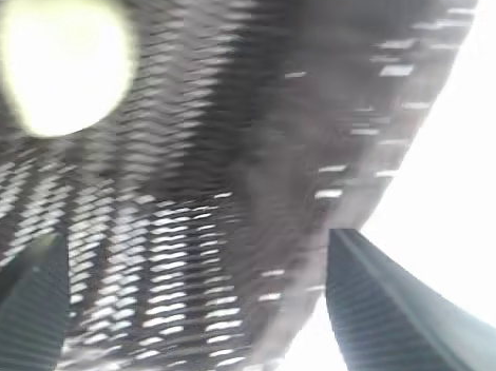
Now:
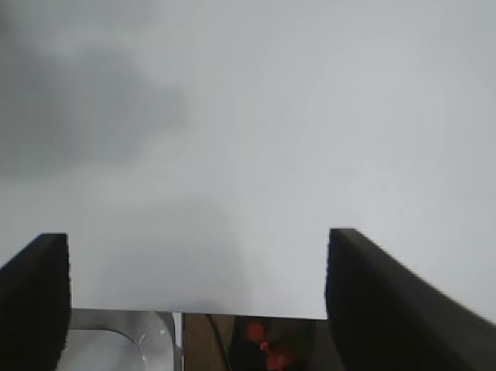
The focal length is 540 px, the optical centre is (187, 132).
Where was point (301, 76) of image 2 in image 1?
out of view
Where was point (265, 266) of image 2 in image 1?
out of view
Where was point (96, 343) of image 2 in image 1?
out of view
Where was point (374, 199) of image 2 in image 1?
out of view
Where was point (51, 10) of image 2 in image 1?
out of view
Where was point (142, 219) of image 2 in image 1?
out of view
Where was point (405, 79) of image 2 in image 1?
out of view
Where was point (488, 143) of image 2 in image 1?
out of view
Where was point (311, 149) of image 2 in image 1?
out of view
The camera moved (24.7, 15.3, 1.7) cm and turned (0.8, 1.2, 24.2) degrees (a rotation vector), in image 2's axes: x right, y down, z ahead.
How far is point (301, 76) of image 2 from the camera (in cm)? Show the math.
Match in image 1: out of view, so can't triangulate
Estimated depth ≈ 27.8 cm
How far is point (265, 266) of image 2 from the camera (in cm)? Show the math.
Match in image 1: out of view, so can't triangulate
Estimated depth ≈ 29.0 cm
